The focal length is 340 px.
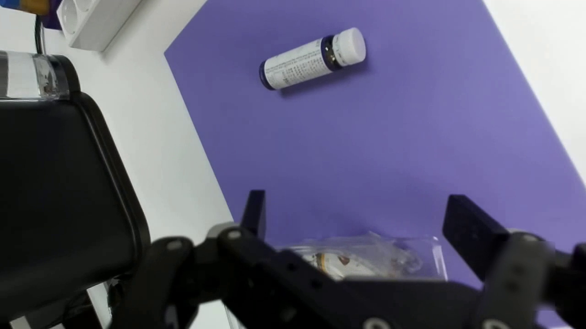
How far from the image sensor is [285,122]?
0.951 ft

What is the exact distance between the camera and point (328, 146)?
0.889 ft

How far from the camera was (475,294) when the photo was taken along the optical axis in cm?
8.9

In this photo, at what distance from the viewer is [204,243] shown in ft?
0.39

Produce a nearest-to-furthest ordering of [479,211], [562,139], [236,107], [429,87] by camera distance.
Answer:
[479,211] → [562,139] → [429,87] → [236,107]

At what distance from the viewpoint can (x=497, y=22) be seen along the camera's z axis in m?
0.19

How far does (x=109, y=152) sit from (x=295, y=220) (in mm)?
300

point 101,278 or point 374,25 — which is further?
point 101,278

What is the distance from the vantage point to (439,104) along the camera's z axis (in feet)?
0.72

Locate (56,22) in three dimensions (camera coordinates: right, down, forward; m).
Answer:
(-0.320, -0.195, 0.453)

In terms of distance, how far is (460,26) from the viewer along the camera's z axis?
0.670ft

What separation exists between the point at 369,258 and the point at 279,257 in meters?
0.17

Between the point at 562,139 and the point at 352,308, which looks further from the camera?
the point at 562,139

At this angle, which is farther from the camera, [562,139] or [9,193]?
[9,193]

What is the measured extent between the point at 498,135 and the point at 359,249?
123 mm

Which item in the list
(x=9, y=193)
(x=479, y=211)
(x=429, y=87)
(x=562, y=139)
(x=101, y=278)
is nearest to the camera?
(x=479, y=211)

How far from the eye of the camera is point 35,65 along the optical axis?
0.46m

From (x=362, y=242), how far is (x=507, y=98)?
139 mm

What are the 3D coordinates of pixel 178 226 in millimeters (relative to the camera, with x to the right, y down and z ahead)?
(-141, 73, 406)

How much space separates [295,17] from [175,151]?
0.21 m

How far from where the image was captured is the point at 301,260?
0.10 m

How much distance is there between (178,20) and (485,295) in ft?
1.18

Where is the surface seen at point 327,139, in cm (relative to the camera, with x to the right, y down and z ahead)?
(2.7, -2.1, 27.0)
